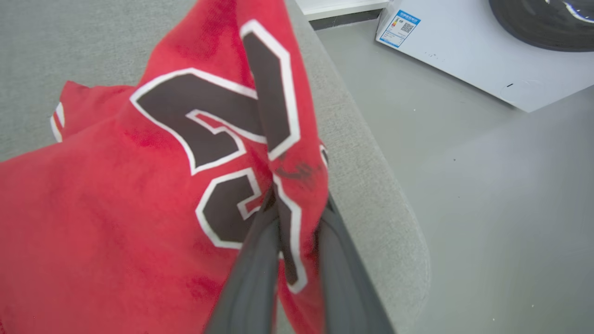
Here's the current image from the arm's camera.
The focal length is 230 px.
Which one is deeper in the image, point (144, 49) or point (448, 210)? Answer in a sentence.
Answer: Point (448, 210) is deeper.
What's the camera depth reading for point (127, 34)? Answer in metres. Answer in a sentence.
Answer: That's 0.180 m.
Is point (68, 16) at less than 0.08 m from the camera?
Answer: Nope
